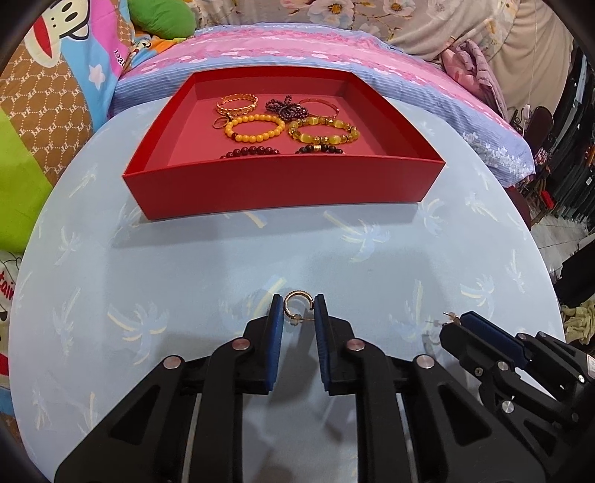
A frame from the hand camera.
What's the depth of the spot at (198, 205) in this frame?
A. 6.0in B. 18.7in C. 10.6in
A
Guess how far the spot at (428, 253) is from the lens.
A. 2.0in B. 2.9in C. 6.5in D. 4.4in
C
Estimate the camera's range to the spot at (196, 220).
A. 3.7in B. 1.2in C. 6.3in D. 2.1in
C
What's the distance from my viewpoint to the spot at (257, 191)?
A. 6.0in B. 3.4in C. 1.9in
A
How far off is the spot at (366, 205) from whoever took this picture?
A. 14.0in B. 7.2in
B
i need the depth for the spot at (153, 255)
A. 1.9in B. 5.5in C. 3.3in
B
